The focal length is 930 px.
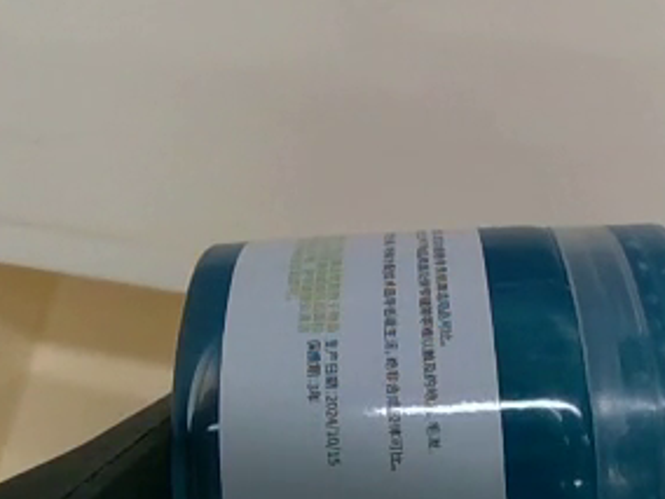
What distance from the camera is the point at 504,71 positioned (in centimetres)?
20.7

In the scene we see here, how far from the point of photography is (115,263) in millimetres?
223

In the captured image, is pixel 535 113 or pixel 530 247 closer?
pixel 530 247

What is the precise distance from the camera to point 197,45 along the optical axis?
234 mm

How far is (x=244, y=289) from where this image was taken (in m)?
0.128

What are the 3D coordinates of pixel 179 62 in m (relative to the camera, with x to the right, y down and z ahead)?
(-0.036, -0.045, 0.234)

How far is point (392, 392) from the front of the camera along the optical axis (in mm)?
113

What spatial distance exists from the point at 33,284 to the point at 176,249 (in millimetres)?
99

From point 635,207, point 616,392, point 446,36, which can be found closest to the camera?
point 616,392

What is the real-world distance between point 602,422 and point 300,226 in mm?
115

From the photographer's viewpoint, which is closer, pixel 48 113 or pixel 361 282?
pixel 361 282

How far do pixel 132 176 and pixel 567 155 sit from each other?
0.102 m

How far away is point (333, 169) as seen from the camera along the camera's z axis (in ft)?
0.701

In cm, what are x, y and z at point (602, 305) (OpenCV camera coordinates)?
(3.4, 0.7, 11.5)

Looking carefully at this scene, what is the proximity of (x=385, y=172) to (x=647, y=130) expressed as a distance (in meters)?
0.059

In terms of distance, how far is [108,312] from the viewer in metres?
0.303

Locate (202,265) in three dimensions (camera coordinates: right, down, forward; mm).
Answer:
(-18, 2, 135)

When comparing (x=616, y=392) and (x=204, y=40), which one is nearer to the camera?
(x=616, y=392)

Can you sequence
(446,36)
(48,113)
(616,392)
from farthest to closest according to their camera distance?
(48,113) > (446,36) > (616,392)

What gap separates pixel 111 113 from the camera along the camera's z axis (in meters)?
0.236

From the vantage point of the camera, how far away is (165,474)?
11.6cm

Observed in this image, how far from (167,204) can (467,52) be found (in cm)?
7.8

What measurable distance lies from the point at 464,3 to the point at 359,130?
3.9 centimetres
